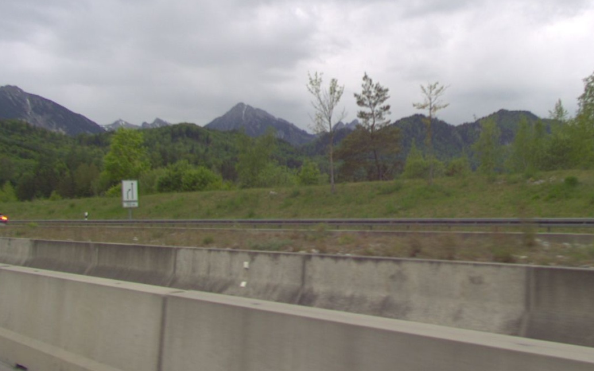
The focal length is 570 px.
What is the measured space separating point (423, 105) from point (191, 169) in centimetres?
3316

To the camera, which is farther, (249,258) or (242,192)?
(242,192)

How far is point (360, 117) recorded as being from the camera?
42.8m

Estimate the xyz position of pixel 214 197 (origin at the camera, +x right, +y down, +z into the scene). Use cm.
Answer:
(-663, 98, 4723)

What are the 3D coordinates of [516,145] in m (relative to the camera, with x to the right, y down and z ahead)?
(13.09, -2.32, 33.19)

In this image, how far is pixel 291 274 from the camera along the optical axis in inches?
340

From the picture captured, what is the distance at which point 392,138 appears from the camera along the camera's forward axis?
44.8 metres

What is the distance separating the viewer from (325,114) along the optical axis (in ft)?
124

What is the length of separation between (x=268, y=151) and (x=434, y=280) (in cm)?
4484

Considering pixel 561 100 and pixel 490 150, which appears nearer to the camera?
pixel 561 100

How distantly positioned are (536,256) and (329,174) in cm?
3093

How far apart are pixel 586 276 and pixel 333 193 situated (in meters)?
31.5

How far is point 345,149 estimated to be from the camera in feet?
139

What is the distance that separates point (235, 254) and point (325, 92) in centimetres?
2828

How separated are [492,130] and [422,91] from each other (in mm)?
7745

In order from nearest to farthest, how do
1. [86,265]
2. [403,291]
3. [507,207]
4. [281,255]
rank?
[403,291] < [281,255] < [86,265] < [507,207]

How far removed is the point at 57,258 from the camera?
1485cm

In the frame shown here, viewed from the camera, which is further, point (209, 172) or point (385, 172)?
point (209, 172)

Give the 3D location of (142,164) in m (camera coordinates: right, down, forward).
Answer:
(-14.30, -1.88, 54.93)

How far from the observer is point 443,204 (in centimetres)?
2939

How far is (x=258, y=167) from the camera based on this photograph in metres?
52.2

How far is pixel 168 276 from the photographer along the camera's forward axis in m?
11.1

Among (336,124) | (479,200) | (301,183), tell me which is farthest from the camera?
(301,183)
